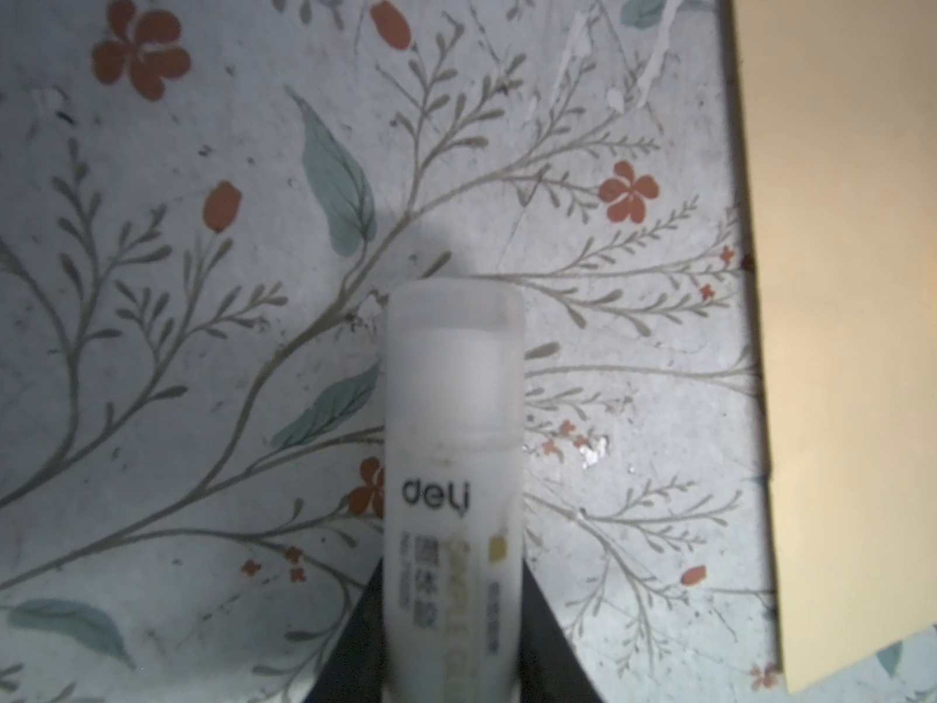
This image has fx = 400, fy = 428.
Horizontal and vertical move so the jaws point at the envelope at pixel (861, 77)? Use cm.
right 10.6cm, up 10.1cm
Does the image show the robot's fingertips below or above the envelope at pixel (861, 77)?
below
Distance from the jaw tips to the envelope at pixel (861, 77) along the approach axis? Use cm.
about 5.6cm
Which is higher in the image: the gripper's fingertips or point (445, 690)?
the gripper's fingertips
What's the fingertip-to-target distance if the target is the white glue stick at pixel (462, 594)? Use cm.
about 3.5cm
